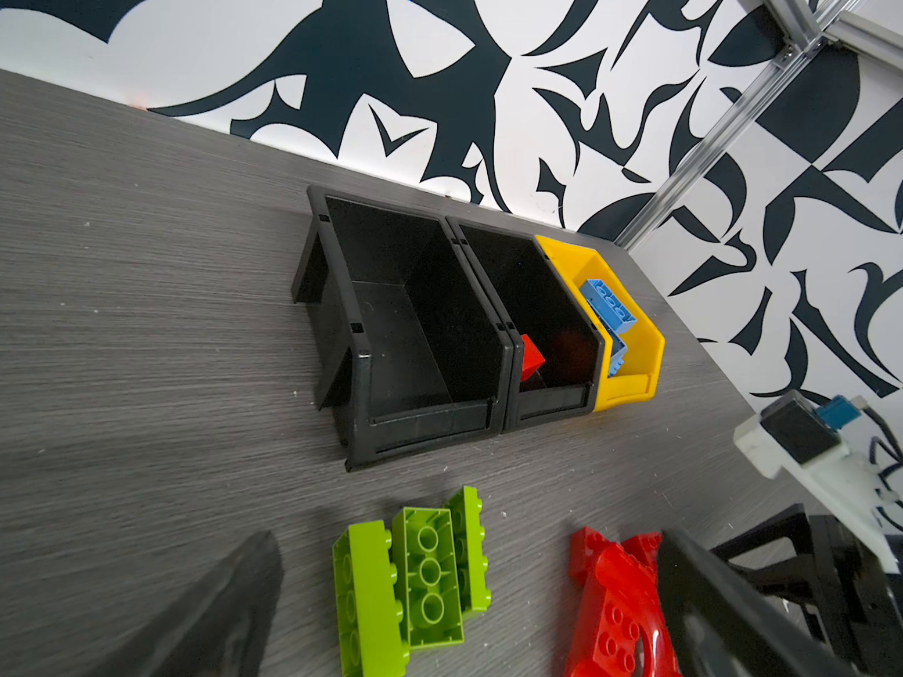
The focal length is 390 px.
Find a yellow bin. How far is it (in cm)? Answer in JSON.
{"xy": [579, 265], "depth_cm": 49.6}
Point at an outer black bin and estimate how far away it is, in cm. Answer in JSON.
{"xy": [413, 344], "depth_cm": 34.8}
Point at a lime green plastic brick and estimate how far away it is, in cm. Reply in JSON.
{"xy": [424, 564], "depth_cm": 22.0}
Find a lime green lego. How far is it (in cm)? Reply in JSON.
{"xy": [463, 506], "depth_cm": 24.6}
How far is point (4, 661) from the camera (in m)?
0.14
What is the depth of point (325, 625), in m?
0.20
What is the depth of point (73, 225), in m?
0.26
